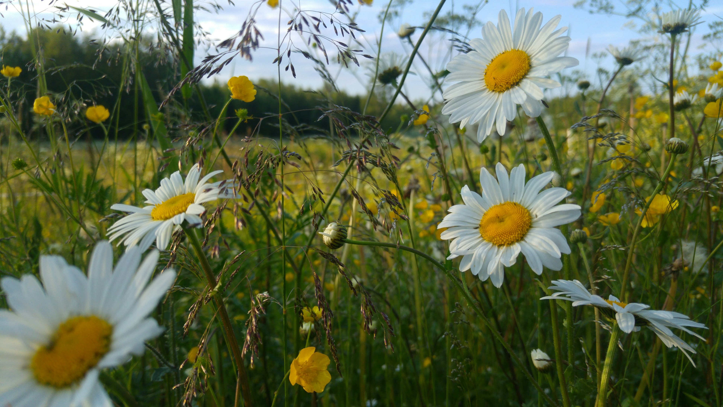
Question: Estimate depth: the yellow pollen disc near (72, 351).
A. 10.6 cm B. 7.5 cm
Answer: A

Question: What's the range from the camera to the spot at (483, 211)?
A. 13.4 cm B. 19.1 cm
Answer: B

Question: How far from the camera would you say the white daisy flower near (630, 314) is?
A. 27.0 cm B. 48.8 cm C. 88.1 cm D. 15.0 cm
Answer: D

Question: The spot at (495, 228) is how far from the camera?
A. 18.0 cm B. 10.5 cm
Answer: A

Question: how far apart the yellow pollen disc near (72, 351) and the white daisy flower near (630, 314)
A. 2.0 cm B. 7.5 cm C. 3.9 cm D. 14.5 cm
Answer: D

